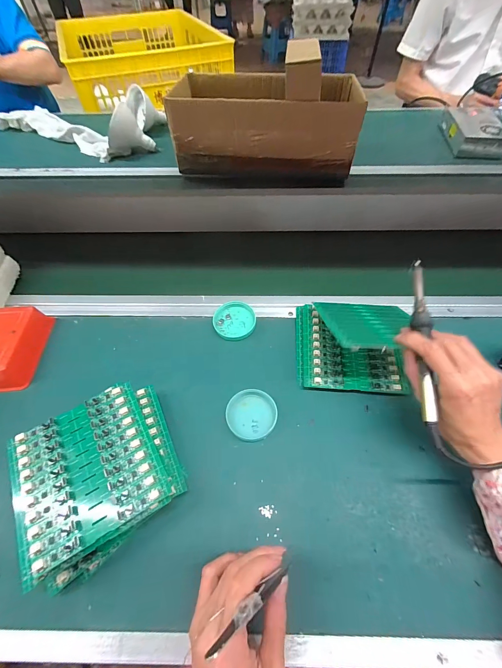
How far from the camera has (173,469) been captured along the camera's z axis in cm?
32.2

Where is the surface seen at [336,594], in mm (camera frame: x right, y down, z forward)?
(82, 251, 276)

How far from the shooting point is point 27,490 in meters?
0.28

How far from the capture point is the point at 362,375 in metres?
0.39

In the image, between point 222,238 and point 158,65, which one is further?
point 158,65

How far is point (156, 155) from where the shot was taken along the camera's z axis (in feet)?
2.68

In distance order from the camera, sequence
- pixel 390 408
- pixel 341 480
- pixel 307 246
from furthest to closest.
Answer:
pixel 307 246, pixel 390 408, pixel 341 480

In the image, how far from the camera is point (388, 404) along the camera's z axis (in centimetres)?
37.6

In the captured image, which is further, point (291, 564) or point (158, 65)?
point (158, 65)

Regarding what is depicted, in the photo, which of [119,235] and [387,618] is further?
[119,235]

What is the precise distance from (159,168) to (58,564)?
88.4 cm

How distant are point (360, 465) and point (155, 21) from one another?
7.547 ft

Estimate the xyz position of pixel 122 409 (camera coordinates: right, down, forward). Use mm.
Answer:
(-146, 86, 327)

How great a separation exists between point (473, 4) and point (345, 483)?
4.750 feet

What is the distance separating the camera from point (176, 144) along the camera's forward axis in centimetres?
66.4

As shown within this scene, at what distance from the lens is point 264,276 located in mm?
792

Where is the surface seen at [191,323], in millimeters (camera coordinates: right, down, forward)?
(-96, -17, 465)

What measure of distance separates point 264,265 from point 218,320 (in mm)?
374

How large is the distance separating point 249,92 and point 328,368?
0.74 metres

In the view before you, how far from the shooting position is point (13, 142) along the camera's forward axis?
34.89 inches

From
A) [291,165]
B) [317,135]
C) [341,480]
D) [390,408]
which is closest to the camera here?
[341,480]

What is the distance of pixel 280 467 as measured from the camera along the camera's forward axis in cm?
34.1

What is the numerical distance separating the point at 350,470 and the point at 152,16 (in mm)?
2309
